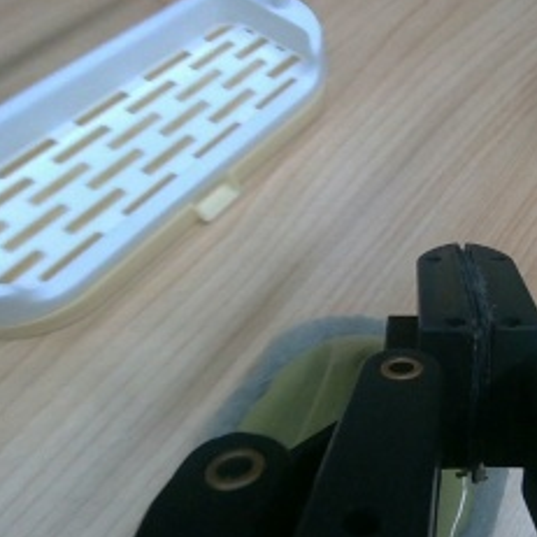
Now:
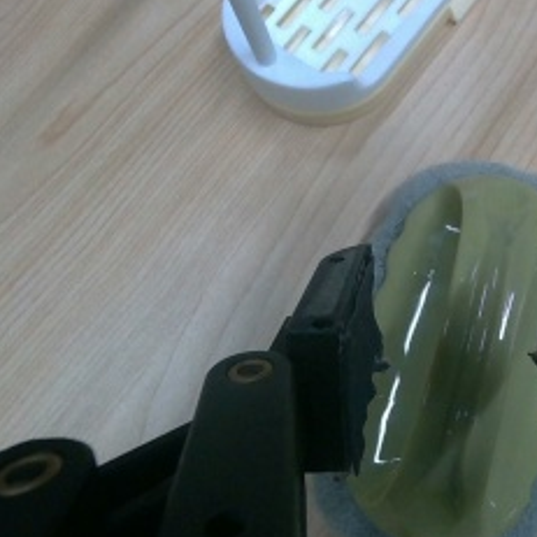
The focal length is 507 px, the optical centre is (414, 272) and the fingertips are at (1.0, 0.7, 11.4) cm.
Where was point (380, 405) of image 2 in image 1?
out of view
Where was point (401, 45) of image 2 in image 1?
[108, 251]
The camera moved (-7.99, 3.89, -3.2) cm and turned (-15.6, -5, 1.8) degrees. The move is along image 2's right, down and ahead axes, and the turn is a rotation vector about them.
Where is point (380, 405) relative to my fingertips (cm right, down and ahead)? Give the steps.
Same point in image 1: out of view, so can't triangulate
Estimated depth ≈ 14.5 cm
Right of the camera = (x - centre x) · depth / focal length = (380 - 414) · 14.5 / 507 = -1.0 cm
Down from the camera = (y - centre y) · depth / focal length = (405 - 272) · 14.5 / 507 = 3.8 cm
Offset = (right, down, depth) - fingertips = (-1.0, 3.8, 14.5) - (1.0, 0.7, 11.4) = (-2.0, 3.1, 3.1) cm
Between the fingers? no
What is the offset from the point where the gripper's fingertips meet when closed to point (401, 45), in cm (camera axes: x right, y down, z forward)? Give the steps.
Same point in image 1: (108, 251)
Lens distortion: small
With the camera's turn undone = (108, 251) rotated by (15.6, 5, -1.8) degrees = (151, 121)
Parallax in x = 151 - 401 = -250 px
Pixels from centre = 151 - 414 = -263 px
Depth = (focal length · move right - pixels from centre · move ahead) / parallax = (507 · (-7.99) - (-263) · (-3.2)) / (-250) = (-4050.93 - 841.6) / (-250) = -4892.53 / (-250) = 19.6 cm
Right of the camera = (x - centre x) · depth / focal length = (401 - 414) · 19.6 / 507 = -0.5 cm
Down from the camera = (y - centre y) · depth / focal length = (45 - 272) · 19.6 / 507 = -8.8 cm
Offset = (right, down, depth) - fingertips = (-0.5, -8.8, 19.6) - (1.0, 0.7, 11.4) = (-1.5, -9.5, 8.2) cm
Between the fingers? no
